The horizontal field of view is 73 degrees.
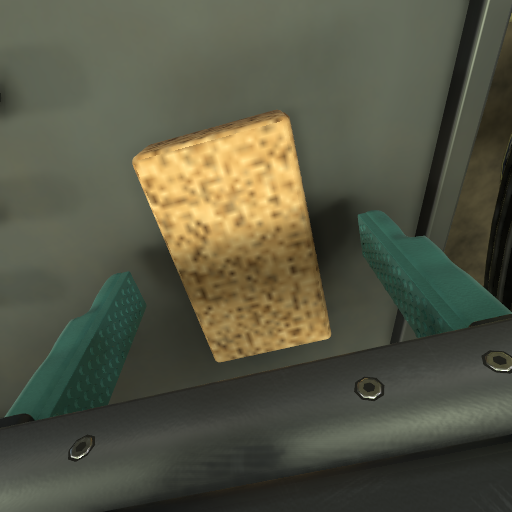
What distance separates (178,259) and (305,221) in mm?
57

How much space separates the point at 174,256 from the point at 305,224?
2.27 inches

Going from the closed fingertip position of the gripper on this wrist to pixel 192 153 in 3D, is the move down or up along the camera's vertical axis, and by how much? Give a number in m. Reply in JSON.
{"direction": "up", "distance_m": 0.041}

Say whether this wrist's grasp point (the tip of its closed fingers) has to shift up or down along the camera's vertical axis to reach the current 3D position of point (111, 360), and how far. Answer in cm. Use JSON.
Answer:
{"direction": "down", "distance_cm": 3.3}

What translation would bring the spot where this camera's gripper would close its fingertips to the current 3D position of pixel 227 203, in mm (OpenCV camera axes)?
(-7, -24, -13)

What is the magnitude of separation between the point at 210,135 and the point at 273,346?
4.15 inches

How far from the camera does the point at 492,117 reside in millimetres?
1028

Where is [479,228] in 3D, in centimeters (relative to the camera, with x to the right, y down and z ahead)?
(77.3, -9.5, 120.0)

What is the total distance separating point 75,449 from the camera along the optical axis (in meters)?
0.06

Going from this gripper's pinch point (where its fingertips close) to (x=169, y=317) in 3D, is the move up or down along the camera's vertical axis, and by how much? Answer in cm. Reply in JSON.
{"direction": "down", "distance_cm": 3.3}

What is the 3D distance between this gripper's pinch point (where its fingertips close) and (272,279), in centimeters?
1.5

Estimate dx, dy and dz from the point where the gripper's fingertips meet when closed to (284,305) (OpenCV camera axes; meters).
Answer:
(0.018, 0.021, 0.012)

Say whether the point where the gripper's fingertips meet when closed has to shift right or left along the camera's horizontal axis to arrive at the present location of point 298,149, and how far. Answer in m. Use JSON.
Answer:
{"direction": "right", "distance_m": 0.024}

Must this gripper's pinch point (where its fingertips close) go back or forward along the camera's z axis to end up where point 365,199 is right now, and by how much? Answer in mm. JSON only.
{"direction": "forward", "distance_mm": 19}

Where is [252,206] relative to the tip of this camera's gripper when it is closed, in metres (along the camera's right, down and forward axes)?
(0.003, -0.023, -0.012)

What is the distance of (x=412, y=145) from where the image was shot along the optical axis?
6.29 inches

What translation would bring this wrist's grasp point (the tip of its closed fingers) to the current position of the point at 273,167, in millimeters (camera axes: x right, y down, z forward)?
(11, -37, -19)

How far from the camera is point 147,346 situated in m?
0.21

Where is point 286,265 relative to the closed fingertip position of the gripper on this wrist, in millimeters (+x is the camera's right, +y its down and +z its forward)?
(18, 1, 1)

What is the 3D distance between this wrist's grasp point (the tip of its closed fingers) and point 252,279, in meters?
0.009
